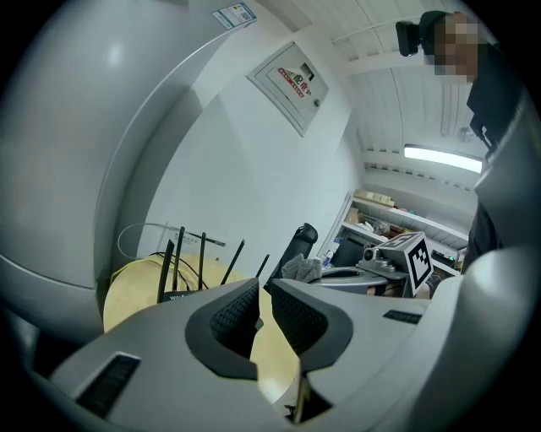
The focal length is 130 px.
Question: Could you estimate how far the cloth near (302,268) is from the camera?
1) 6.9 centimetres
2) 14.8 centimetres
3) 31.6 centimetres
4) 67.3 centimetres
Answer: 2

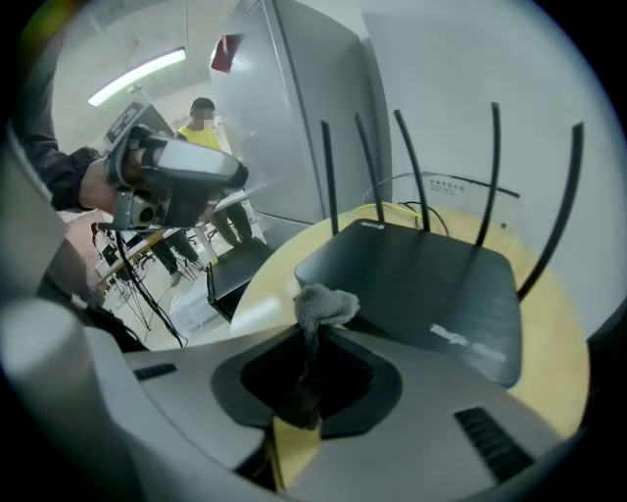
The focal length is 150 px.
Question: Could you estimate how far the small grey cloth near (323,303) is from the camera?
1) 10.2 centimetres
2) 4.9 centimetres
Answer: 1

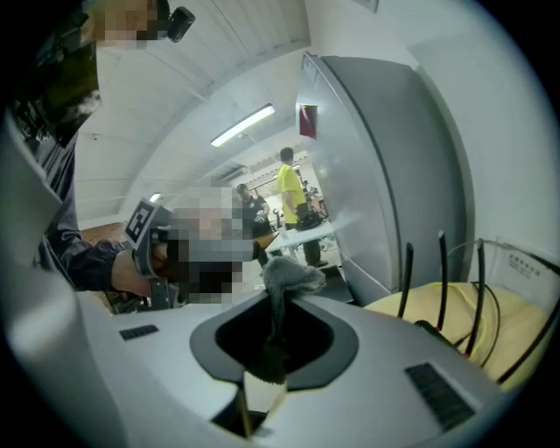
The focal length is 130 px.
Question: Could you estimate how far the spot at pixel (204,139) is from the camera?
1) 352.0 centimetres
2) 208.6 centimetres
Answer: 2

